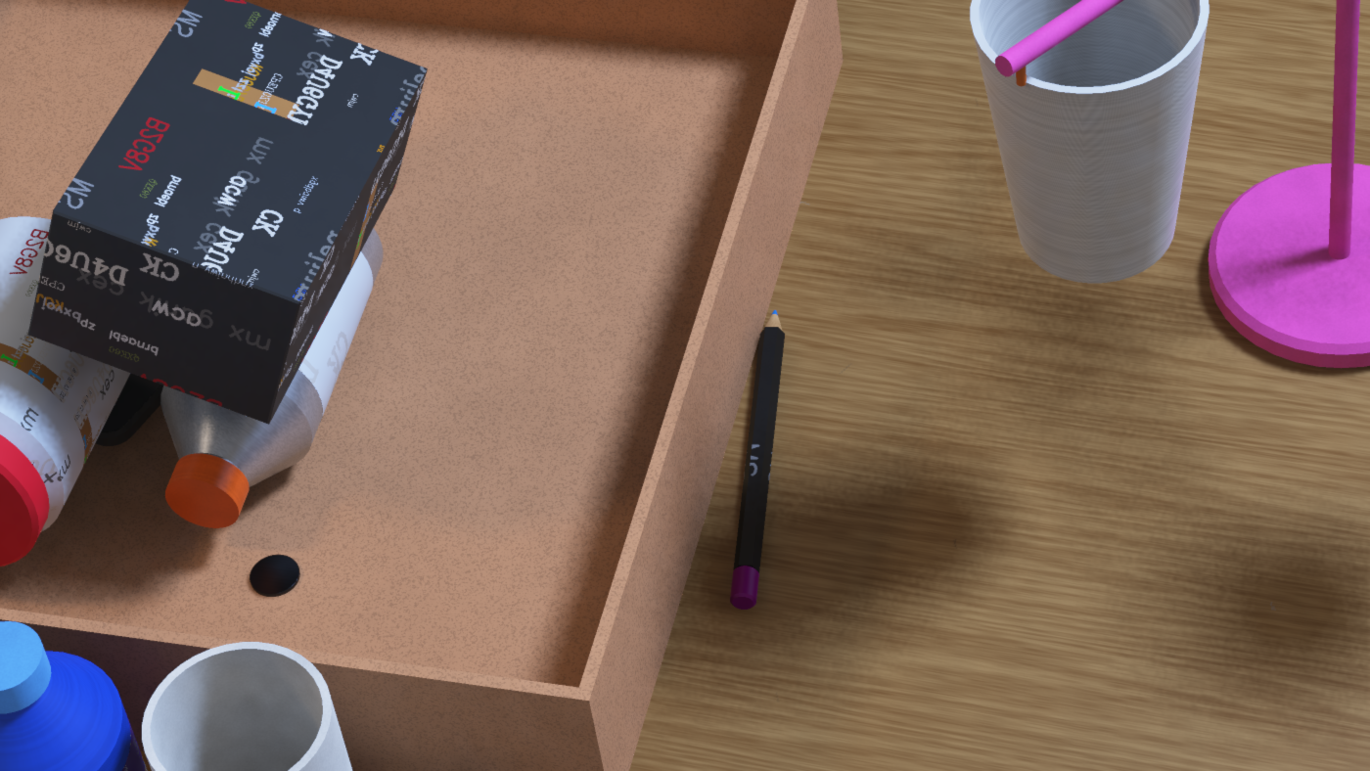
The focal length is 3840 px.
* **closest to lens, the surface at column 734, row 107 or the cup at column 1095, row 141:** The cup at column 1095, row 141.
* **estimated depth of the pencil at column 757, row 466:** 4.9 ft.
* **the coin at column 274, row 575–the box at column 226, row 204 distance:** 0.5 ft.
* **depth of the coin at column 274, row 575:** 4.9 ft.
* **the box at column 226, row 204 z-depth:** 4.7 ft.
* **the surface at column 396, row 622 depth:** 4.9 ft.
